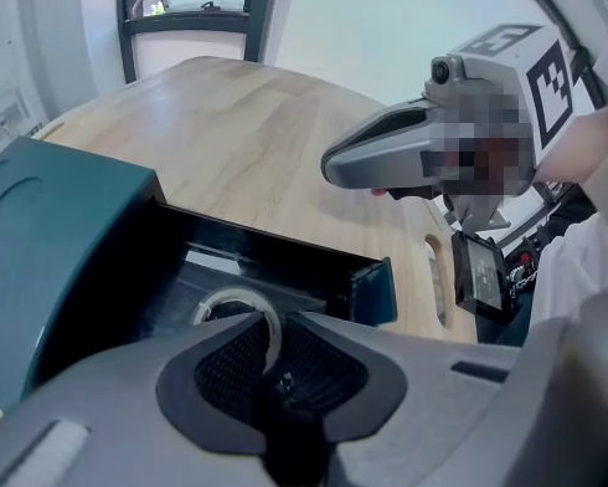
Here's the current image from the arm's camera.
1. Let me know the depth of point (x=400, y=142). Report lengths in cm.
The depth is 10.1 cm.
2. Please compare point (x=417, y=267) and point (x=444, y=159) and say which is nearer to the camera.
Point (x=444, y=159).
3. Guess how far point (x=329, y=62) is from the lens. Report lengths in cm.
71.6 cm, roughly.
